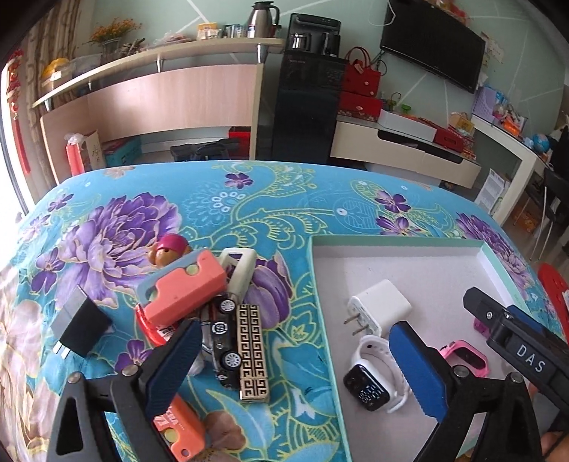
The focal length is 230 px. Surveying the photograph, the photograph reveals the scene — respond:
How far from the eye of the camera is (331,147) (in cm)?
125.5

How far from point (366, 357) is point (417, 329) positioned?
0.064m

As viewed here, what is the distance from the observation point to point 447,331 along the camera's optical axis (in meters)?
0.176

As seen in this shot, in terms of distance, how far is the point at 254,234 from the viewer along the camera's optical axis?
0.263 m

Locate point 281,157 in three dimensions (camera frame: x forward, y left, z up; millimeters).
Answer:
(1262, 19, 415)

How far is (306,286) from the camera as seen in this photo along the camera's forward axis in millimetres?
217

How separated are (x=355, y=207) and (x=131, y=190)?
1.161ft

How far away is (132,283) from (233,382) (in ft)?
0.482

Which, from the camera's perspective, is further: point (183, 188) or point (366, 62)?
point (366, 62)

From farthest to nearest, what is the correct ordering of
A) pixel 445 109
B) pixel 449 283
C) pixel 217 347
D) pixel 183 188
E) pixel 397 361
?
pixel 445 109, pixel 183 188, pixel 449 283, pixel 217 347, pixel 397 361

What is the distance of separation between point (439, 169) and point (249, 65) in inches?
56.21

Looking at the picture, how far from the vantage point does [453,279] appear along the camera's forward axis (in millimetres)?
233

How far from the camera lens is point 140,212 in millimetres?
276

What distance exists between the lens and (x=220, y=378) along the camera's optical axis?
4.73 inches

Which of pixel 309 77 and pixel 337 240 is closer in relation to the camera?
pixel 337 240

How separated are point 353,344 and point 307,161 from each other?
1221 millimetres

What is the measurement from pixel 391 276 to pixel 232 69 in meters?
1.333

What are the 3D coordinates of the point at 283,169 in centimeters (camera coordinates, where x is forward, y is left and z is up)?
(37.6, 0.2, 10.2)

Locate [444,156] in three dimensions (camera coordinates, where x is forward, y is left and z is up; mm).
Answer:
(1318, -1141, 577)

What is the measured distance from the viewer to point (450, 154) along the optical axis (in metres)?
1.303

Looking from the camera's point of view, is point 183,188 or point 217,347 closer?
point 217,347

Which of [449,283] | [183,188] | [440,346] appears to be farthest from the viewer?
[183,188]

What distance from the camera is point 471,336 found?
0.169m
